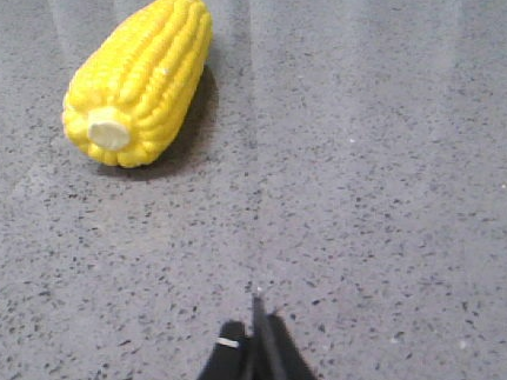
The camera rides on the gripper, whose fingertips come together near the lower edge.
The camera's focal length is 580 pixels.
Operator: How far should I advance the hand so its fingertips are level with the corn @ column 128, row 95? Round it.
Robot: It's 14 centimetres.
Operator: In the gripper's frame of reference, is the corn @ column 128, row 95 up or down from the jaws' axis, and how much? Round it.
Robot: Move 3 centimetres up.
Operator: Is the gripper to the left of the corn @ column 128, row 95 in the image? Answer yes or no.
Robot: No.
